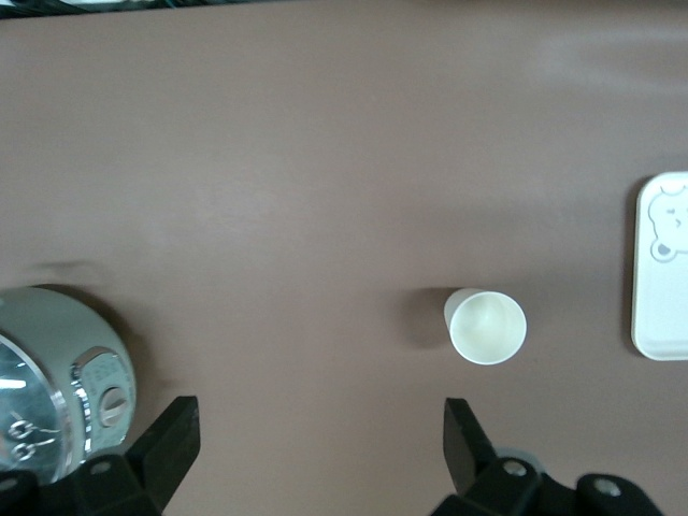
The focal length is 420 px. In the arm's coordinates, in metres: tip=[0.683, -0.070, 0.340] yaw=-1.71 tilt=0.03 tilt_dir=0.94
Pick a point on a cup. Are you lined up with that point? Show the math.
Cup: pixel (486, 321)
Going straight down, the gripper lands at: (346, 292)
Gap right in the image ≈ 0.167 m
Gap up in the image ≈ -0.037 m
Image right, in the arm's axes = (cos(yaw), sin(yaw)) = (cos(-1.71), sin(-1.71)) = (-0.139, -0.990)
Image up, in the arm's axes = (-sin(yaw), cos(yaw)) = (0.990, -0.139)
Move = gap right × image right + gap up × image up = 0.167 × (-0.139, -0.990) + (-0.037) × (0.990, -0.139) = (-0.060, -0.160) m
Goal = tip + move = (0.683, -0.070) + (-0.060, -0.160) = (0.623, -0.230) m
Length of the move = √((-0.060)² + (-0.160)²) = 0.171 m
Lined up (within 0.02 m)? 0.171 ≥ 0.02, so no
